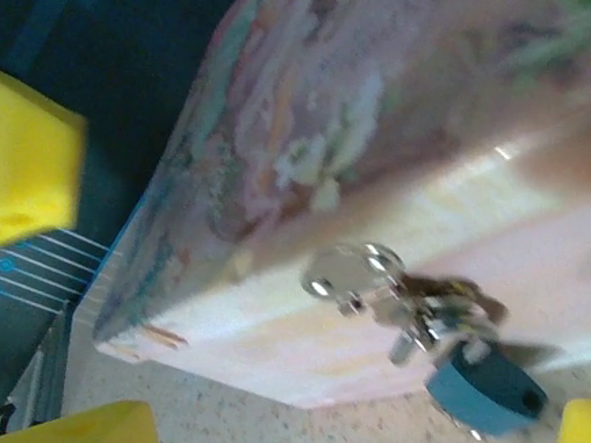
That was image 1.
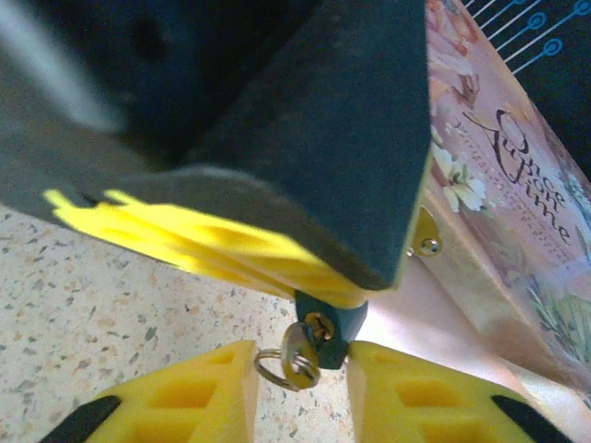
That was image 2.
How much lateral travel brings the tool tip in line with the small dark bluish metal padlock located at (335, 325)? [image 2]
right 8 millimeters
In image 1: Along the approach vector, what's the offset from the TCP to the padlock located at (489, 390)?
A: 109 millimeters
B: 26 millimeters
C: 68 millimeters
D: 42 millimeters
B
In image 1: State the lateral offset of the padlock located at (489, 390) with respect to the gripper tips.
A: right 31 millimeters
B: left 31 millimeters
A
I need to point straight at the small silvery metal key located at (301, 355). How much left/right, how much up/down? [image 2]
left 0 millimeters, then up 10 millimeters
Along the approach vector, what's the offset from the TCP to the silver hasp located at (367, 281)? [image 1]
16 millimeters
